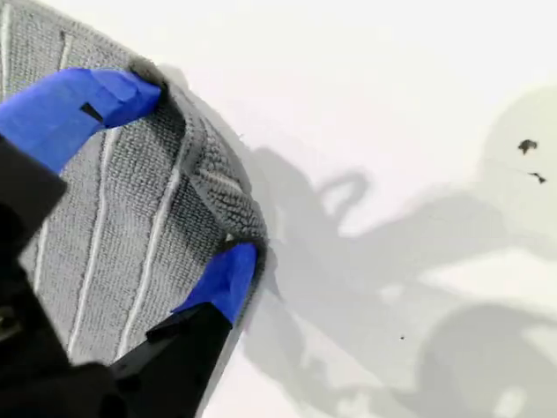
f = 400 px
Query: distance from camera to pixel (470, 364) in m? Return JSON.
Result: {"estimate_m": 0.13}
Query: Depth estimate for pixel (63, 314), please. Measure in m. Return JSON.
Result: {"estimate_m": 0.19}
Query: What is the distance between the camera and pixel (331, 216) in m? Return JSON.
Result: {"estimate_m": 0.14}
